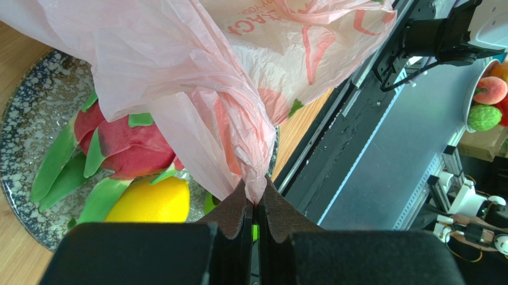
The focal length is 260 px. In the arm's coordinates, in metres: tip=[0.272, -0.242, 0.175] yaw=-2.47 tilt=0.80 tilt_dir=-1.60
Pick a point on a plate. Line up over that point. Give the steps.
Plate: at (29, 136)
Where the gripper would land: (172, 124)
Error right in the image ~ -0.117 m
Error up in the image ~ 0.007 m (measured parallel to the ground, though from here the point appears below the landing spot)
Image right, in the arm's axes = (cos(yaw), sin(yaw)) = (cos(-2.47), sin(-2.47)) = (-0.783, -0.622)
Image up, in the arm's axes = (-sin(yaw), cos(yaw)) = (0.622, -0.783)
Move = error right * image right + error up * image up = -0.117 * (-0.783, -0.622) + 0.007 * (0.622, -0.783) = (0.096, 0.067) m
New position = tip + move = (0.272, -0.242) + (0.096, 0.067) = (0.368, -0.175) m
Distance to move = sqrt(0.096**2 + 0.067**2) = 0.117 m
Lined up to begin with (within 0.02 m)? 0.117 >= 0.02, so no
